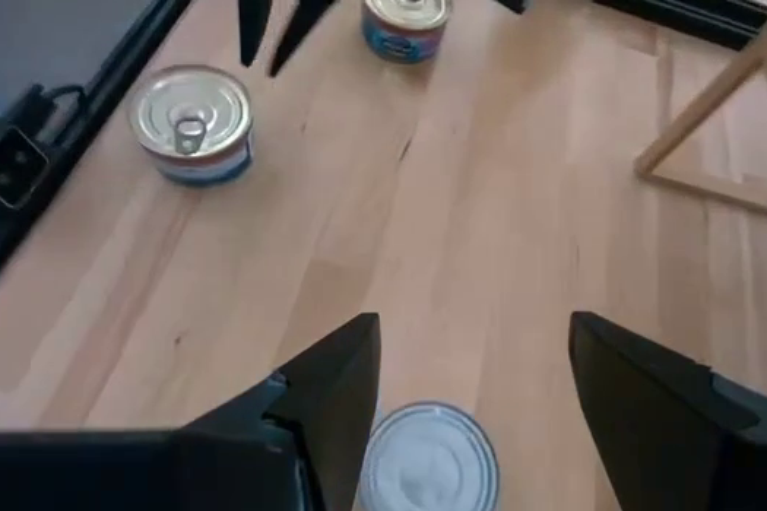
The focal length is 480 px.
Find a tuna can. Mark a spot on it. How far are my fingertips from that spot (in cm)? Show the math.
Where the fingertips would meet: at (472, 343), depth: about 10.9 cm
Tuna can: at (189, 107), depth: about 34.4 cm
Forward = object depth - fingertip depth = 34.4 - 10.9 = 23.5 cm
Right of the fingertips: about -18.3 cm
Down from the fingertips: about -13.1 cm
Distance = sqrt(forward^2 + right^2 + down^2) = sqrt(23.5^2 + (-18.3)^2 + (-13.1)^2) = 32.5 cm
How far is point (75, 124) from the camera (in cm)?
36.4
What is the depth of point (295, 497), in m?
0.061
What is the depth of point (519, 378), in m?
0.352
